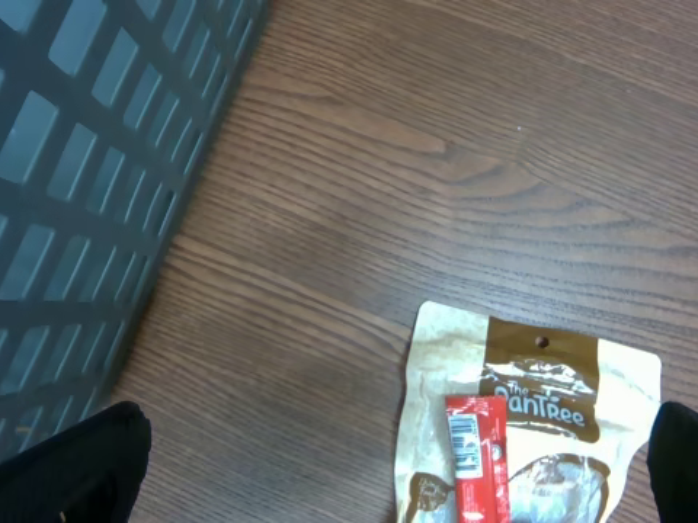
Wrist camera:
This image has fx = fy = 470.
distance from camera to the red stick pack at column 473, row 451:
25cm
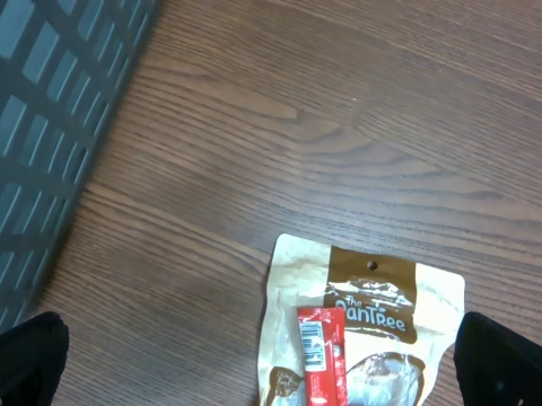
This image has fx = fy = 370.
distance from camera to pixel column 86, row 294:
28cm
